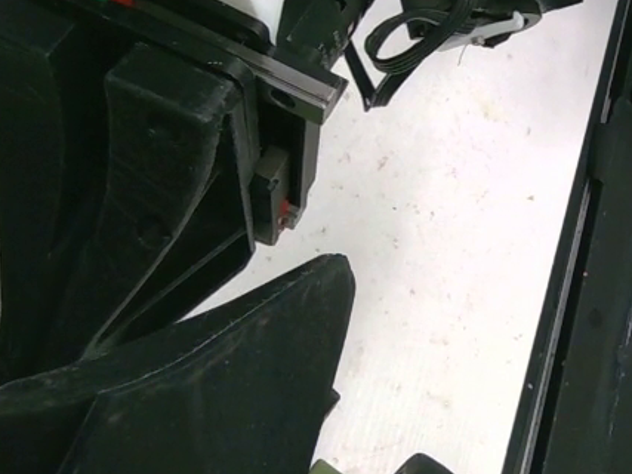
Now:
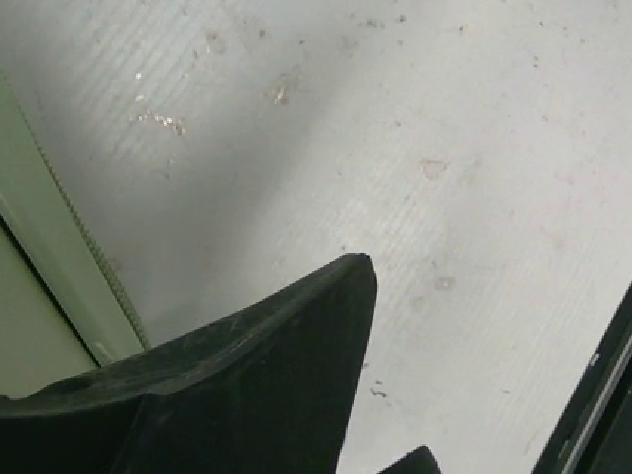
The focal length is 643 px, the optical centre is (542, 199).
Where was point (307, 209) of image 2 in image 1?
hidden
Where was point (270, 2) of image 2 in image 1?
hidden
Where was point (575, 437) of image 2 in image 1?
out of view
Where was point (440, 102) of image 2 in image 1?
hidden
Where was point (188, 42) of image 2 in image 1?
hidden
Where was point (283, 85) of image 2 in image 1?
hidden
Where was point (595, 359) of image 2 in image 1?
out of view
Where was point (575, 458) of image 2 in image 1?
out of view
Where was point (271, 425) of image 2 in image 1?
on the gripper
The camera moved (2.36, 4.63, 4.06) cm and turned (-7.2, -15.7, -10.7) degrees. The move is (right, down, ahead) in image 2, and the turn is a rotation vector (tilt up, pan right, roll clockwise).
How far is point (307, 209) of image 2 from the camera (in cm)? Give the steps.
Same point in image 1: hidden, so can't triangulate
Estimated depth ~ 29.8 cm
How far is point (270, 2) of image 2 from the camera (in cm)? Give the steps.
Same point in image 1: hidden, so can't triangulate
Estimated depth ~ 28.5 cm
